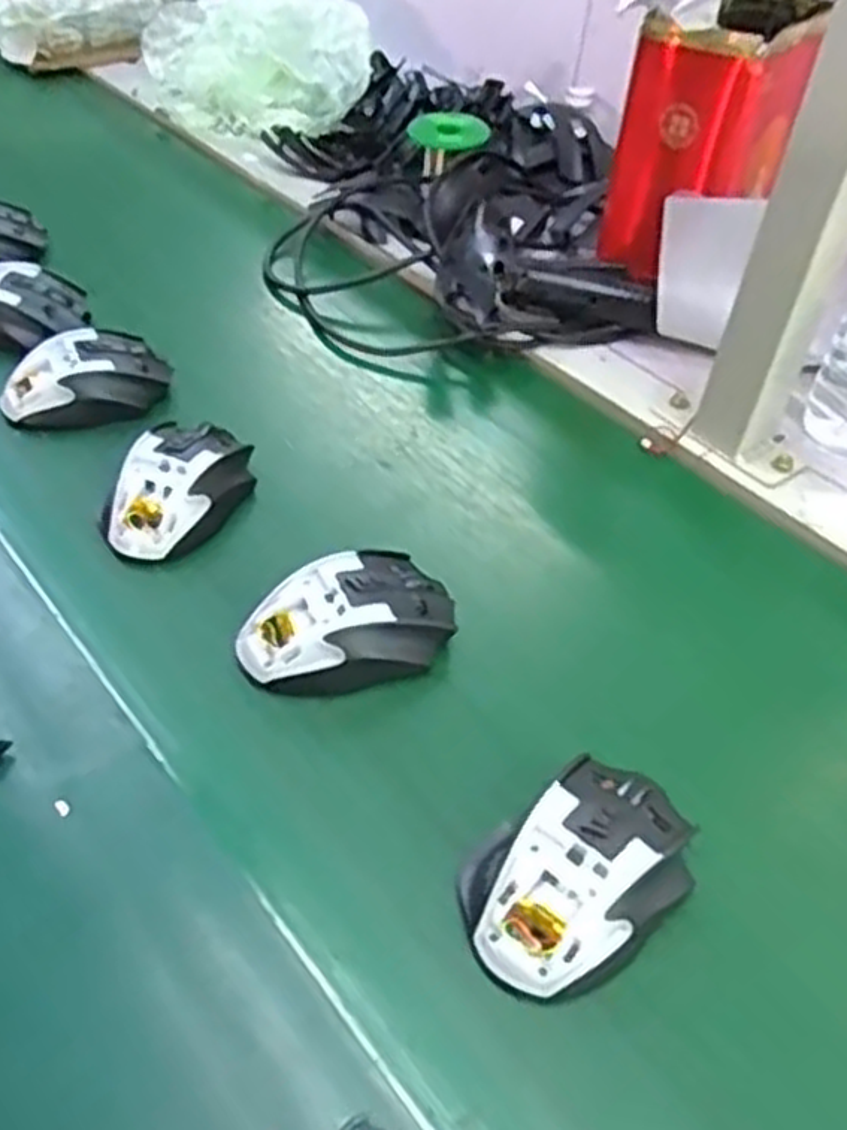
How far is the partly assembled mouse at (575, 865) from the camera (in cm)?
43.7
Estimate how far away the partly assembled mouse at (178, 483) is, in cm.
62.4
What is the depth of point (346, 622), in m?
0.527
